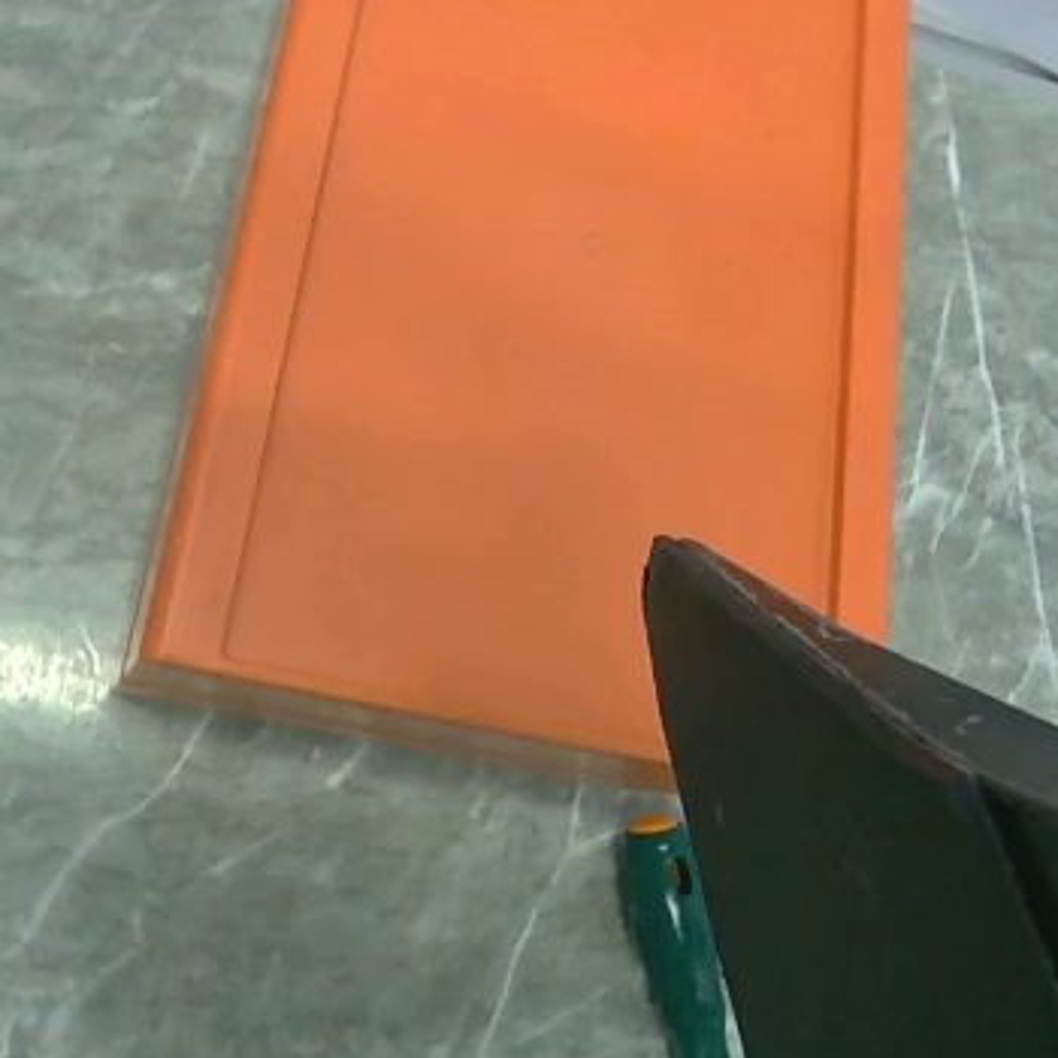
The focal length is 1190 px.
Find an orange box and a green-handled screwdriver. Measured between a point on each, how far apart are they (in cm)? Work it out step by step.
Orange box: pixel (560, 306), depth: about 27.1 cm
Green-handled screwdriver: pixel (660, 896), depth: about 36.6 cm
Offset across the image: about 18.1 cm
Depth offset = 36.6 - 27.1 = 9.5 cm
Total distance = sqrt(offset across the image^2 + depth offset^2) = sqrt(18.1^2 + 9.5^2) = 20.4 cm
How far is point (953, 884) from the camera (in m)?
0.073
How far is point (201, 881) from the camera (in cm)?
35.6
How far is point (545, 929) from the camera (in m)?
0.377
